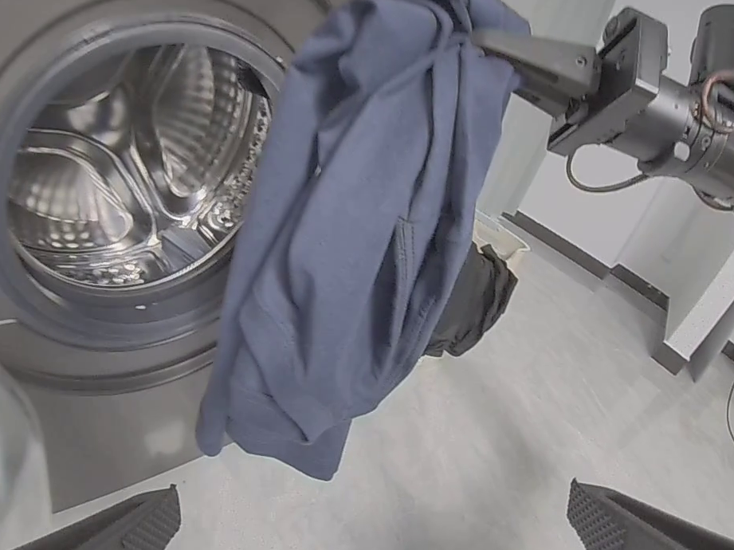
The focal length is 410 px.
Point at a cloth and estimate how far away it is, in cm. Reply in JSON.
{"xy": [352, 241], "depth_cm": 21.0}
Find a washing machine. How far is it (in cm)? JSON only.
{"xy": [113, 104], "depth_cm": 49.7}
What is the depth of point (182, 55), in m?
0.529
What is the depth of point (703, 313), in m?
1.445
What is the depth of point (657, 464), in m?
1.014
